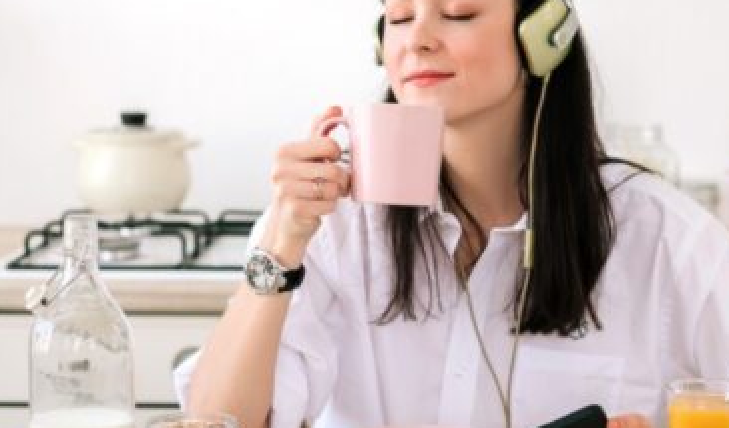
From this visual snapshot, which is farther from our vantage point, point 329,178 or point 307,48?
point 307,48

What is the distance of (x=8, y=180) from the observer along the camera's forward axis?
10.6 feet

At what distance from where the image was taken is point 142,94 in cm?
322

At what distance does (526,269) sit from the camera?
6.10ft

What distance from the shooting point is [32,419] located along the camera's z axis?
1477 millimetres

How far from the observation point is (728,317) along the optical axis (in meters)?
1.88

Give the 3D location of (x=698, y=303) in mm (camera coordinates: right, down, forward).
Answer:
(370, 99, 1896)

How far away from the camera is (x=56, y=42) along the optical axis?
3.21 m

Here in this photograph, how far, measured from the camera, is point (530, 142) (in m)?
1.97

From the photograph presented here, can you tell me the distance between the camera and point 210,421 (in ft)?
4.62

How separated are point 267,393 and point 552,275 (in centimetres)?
34

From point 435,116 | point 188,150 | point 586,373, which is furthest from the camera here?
point 188,150

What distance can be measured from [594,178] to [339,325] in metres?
0.33

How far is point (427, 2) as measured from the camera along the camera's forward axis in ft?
6.04

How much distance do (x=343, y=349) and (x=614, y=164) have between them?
0.39m

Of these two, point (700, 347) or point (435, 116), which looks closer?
point (435, 116)

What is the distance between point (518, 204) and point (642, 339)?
209 mm

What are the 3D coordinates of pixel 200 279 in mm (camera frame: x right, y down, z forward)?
(-250, 100, 2631)

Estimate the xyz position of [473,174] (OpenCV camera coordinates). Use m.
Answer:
(0.12, -0.05, 1.96)

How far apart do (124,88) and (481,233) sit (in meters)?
1.41

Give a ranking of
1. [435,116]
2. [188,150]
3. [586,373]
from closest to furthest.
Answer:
[435,116] < [586,373] < [188,150]

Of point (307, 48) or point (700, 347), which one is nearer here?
point (700, 347)

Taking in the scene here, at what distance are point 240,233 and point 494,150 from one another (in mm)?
1119
